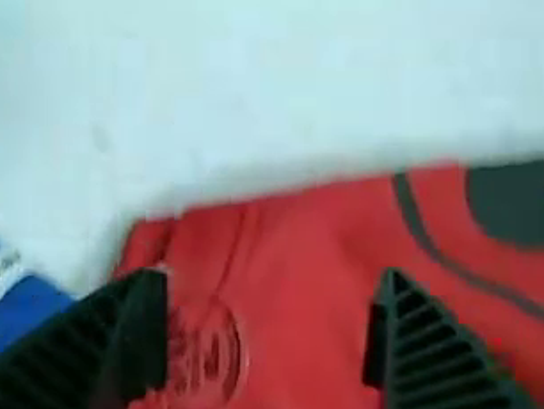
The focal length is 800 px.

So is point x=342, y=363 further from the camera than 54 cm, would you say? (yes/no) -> no
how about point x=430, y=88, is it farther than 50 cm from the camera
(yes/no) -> no
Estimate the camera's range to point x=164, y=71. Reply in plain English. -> Point x=164, y=71 sits 22.1 cm from the camera.
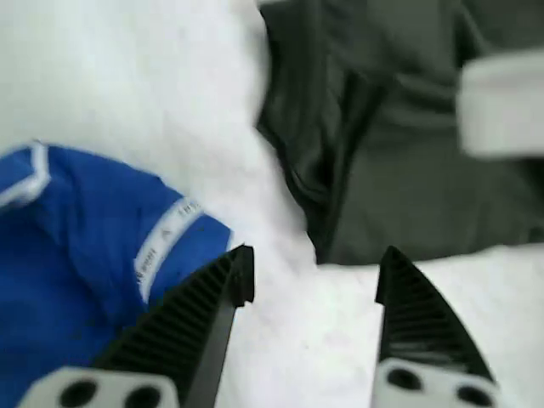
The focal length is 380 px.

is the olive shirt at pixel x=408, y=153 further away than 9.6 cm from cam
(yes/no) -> yes
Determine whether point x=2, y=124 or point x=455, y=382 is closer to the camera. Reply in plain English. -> Between point x=2, y=124 and point x=455, y=382, the one more in the foreground is point x=455, y=382.
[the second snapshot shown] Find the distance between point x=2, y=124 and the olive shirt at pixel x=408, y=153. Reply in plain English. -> Point x=2, y=124 and the olive shirt at pixel x=408, y=153 are 20.1 cm apart.
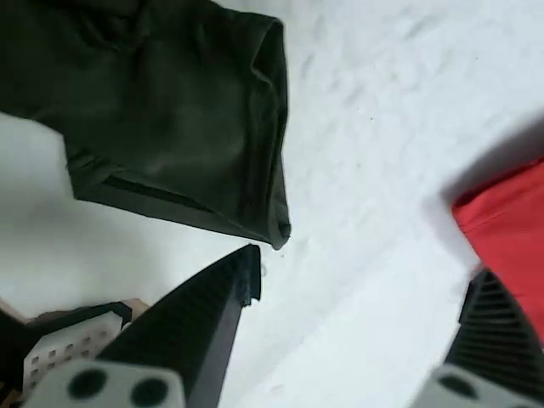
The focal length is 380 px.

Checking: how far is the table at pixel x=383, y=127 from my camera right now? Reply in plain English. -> Seen from the camera, the table at pixel x=383, y=127 lies at a depth of 23.3 cm.
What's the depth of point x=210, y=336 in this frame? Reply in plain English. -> Point x=210, y=336 has a depth from the camera of 9.0 cm.
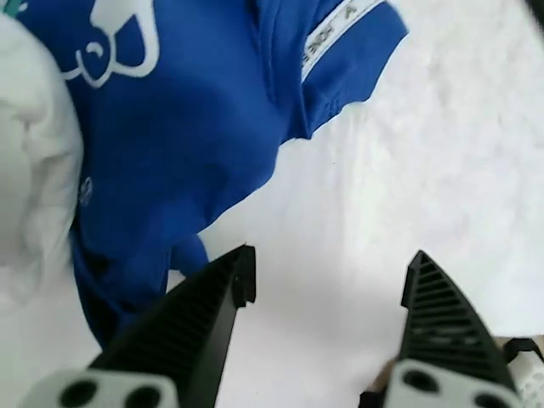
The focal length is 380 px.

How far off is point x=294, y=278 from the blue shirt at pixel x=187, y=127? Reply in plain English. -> The Euclidean distance from the blue shirt at pixel x=187, y=127 to point x=294, y=278 measures 13.3 cm.
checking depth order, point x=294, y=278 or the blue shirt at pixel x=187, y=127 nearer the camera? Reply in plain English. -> In this photo, of point x=294, y=278 and the blue shirt at pixel x=187, y=127, the one closer to the camera is the blue shirt at pixel x=187, y=127.
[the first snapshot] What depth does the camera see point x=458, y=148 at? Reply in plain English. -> The distance from the camera to point x=458, y=148 is 22.7 cm.
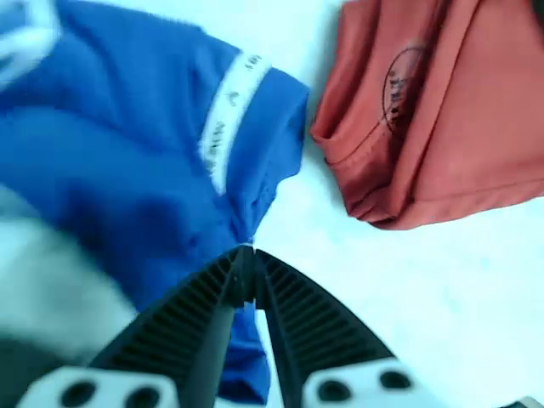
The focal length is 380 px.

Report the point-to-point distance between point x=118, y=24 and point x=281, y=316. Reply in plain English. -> Point x=118, y=24 and point x=281, y=316 sit about 10.8 cm from each other.
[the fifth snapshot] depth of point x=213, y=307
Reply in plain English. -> Point x=213, y=307 lies at roughly 10.1 cm from the camera.
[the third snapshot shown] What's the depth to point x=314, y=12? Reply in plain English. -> The distance from the camera to point x=314, y=12 is 21.2 cm.
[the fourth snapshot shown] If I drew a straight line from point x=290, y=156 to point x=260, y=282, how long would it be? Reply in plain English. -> The Euclidean distance from point x=290, y=156 to point x=260, y=282 measures 8.4 cm.
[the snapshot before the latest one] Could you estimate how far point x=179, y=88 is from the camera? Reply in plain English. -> Relative to the camera, point x=179, y=88 sits at a depth of 13.3 cm.
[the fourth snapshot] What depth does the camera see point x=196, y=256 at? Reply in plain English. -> Point x=196, y=256 is at a depth of 21.7 cm.
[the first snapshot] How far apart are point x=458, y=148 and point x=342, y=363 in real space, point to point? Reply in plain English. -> The vector from point x=458, y=148 to point x=342, y=363 has a length of 6.7 cm.
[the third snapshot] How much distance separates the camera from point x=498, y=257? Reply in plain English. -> The picture puts point x=498, y=257 at a depth of 24.4 cm.
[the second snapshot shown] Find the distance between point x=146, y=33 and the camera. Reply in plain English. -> The distance between the lens and point x=146, y=33 is 17.6 cm.
